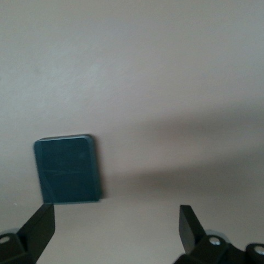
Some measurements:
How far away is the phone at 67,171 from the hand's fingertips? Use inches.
~4.6 inches

